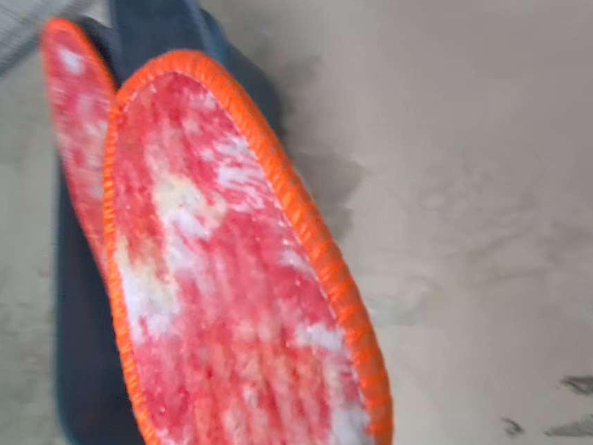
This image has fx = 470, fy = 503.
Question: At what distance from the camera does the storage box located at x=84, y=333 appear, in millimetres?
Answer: Somewhere near 334 mm.

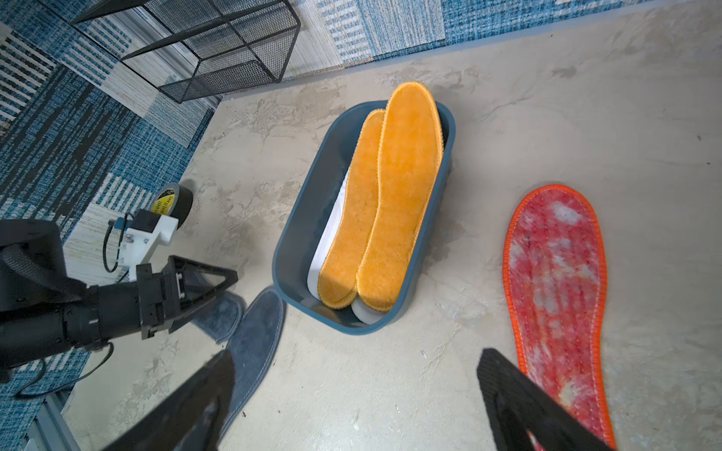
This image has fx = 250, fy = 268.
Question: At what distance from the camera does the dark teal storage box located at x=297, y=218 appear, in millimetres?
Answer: Somewhere near 315 mm.

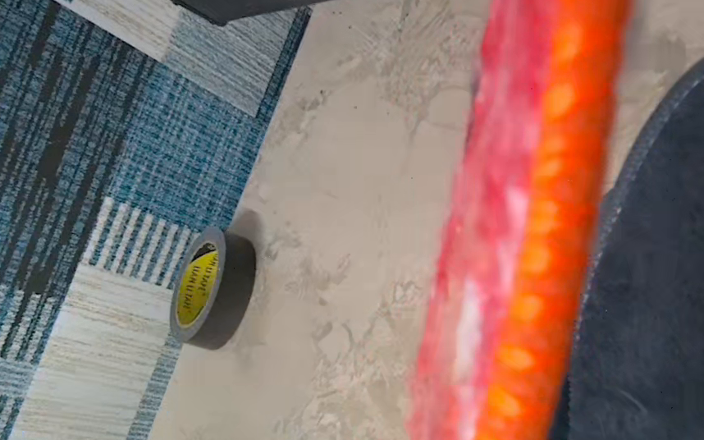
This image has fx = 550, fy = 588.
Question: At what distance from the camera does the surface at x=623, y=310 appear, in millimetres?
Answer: Somewhere near 169 mm.

